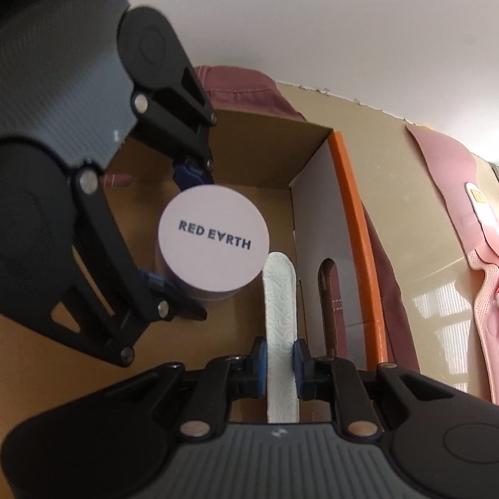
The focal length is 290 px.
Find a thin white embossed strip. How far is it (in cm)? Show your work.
Location: (279, 307)
Endpoints: (265, 337), (297, 337)
Size in pixels = 297 - 265 = 32 px
Physical size: about 1.6 cm
Depth = focal length * physical size / size in pixels = 290 * 1.6 / 32 = 14.5 cm
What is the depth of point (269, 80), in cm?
25.0
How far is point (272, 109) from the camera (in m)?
0.239
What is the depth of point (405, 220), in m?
0.268
